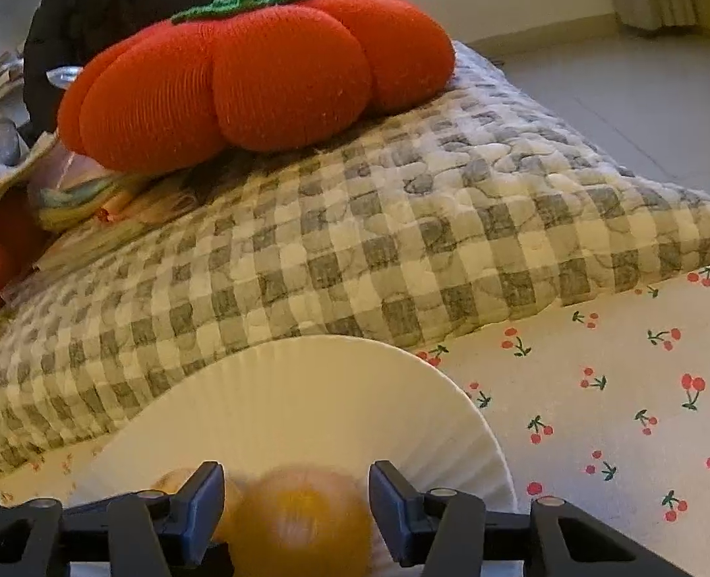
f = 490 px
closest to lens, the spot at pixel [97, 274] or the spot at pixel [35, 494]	The spot at pixel [35, 494].
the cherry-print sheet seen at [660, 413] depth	174 mm.
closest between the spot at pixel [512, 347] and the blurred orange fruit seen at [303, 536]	The blurred orange fruit seen at [303, 536].
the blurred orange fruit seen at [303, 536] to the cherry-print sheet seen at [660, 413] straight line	154 mm.
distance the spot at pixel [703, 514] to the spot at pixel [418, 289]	169 mm.
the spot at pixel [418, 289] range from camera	245 mm.
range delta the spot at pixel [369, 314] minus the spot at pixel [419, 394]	73 mm.
